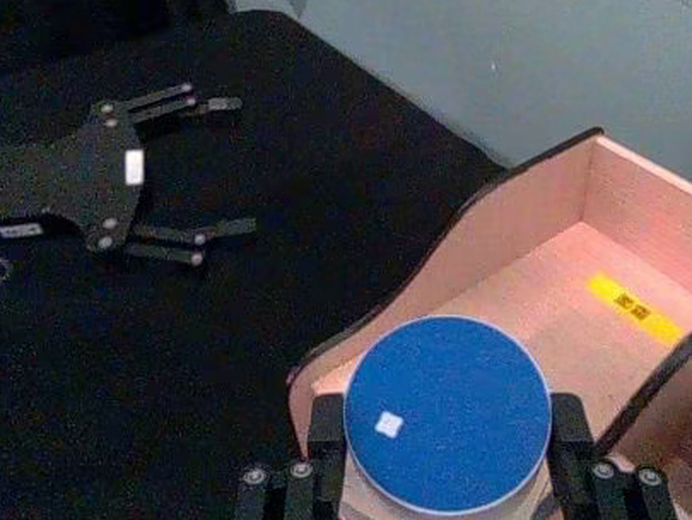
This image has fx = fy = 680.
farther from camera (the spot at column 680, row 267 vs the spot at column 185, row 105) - the spot at column 185, row 105
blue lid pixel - column 450, row 423
